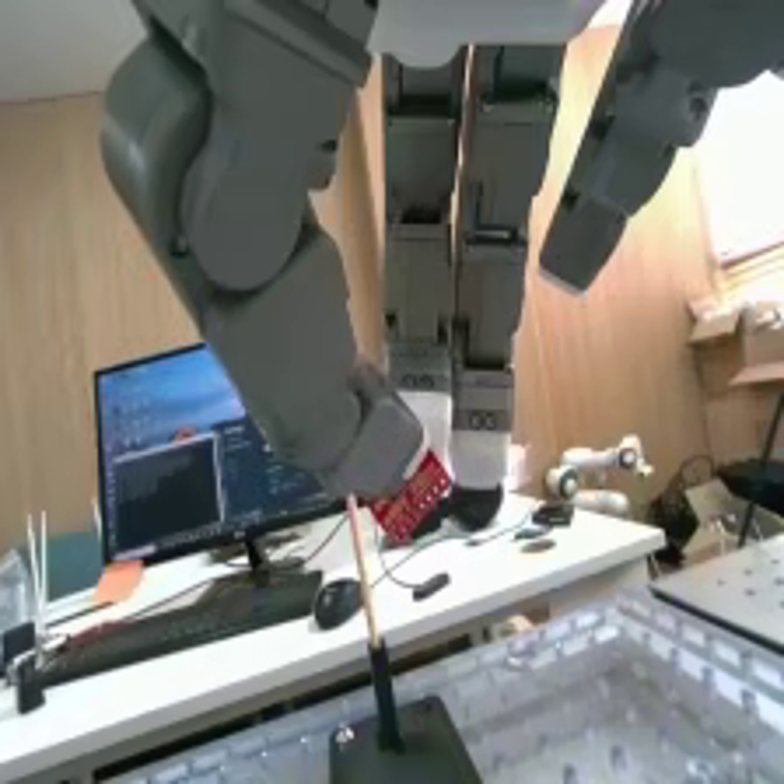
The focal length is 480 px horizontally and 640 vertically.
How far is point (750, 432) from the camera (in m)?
2.622
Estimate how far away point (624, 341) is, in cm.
281.5
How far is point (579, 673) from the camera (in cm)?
29.4
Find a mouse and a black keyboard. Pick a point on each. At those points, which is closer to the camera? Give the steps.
Mouse: pixel (337, 603), depth ≈ 67.9 cm
Black keyboard: pixel (232, 607), depth ≈ 81.1 cm
Comparison: 67.9 < 81.1
Closer: mouse
